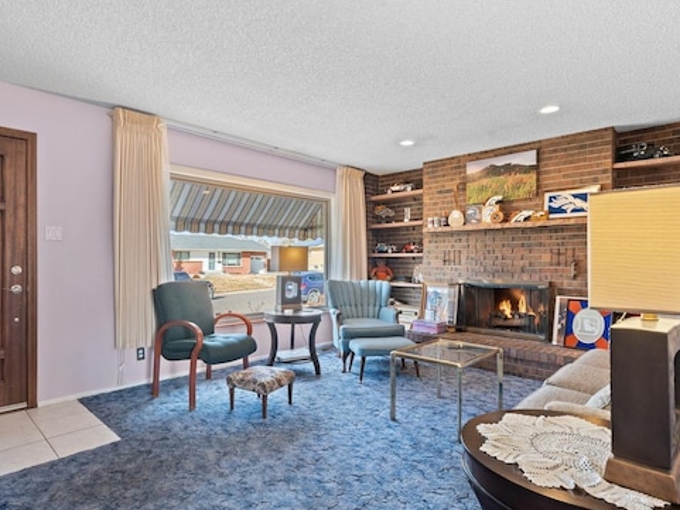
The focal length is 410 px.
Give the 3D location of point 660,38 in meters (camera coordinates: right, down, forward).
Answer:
(1.87, -1.26, 2.53)

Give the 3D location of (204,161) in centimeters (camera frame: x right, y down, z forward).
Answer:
(-141, -96, 420)

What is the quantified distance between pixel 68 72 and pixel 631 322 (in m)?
3.46

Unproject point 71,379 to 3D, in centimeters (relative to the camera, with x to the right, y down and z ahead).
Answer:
(-221, 103, 326)

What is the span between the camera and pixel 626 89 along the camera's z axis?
3.25 metres

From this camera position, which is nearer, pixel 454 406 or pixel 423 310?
pixel 454 406

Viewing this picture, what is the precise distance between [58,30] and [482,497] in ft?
9.99

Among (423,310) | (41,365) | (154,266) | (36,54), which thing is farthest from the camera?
(423,310)

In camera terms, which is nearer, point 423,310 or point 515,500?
point 515,500

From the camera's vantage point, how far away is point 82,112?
3321 mm

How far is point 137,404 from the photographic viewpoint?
125 inches

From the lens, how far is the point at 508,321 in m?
4.81

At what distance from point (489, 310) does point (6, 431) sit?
465cm

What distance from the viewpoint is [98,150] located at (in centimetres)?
341

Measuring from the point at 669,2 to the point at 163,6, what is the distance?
8.44 ft

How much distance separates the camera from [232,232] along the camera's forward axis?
4.74 metres

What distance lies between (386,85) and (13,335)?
11.2ft

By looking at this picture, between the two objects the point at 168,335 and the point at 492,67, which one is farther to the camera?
the point at 168,335

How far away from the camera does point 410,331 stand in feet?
16.2

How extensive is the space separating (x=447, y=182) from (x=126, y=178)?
144 inches

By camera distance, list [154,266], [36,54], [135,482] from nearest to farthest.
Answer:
[135,482] → [36,54] → [154,266]

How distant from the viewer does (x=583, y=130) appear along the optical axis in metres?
4.25

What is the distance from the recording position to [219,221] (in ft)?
15.1
